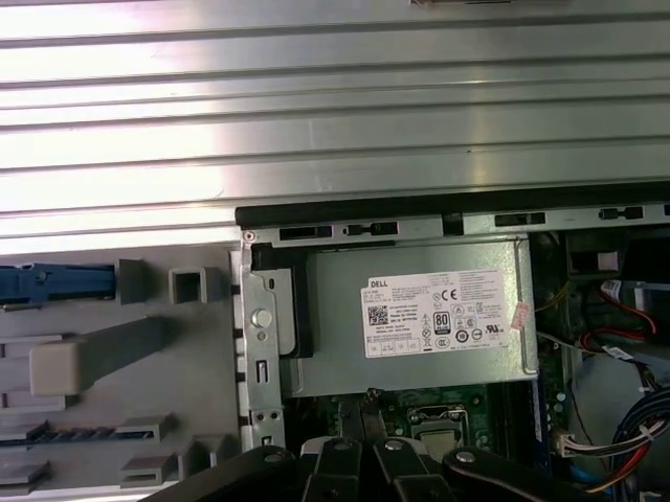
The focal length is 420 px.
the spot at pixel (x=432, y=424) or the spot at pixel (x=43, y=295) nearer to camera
spot at pixel (x=43, y=295)
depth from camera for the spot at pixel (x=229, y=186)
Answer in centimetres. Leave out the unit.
37.8
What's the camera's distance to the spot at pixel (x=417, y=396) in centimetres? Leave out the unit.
35.8
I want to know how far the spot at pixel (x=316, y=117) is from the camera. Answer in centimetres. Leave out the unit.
38.2
